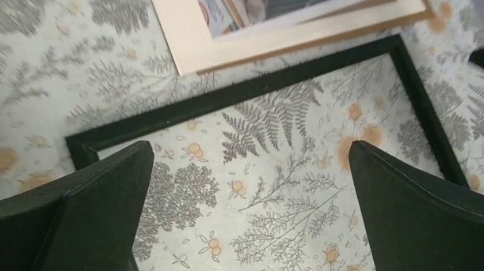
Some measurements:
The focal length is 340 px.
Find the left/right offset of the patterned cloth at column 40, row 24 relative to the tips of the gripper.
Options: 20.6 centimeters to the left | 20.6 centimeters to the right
20.6 centimeters to the left
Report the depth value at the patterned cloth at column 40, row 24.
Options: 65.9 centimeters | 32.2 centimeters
32.2 centimeters
